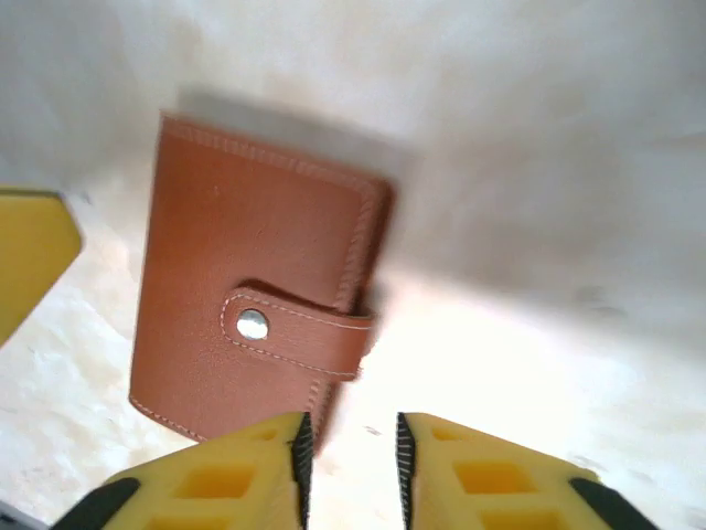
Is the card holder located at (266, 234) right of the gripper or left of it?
left

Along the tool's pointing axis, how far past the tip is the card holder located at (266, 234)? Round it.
5 cm

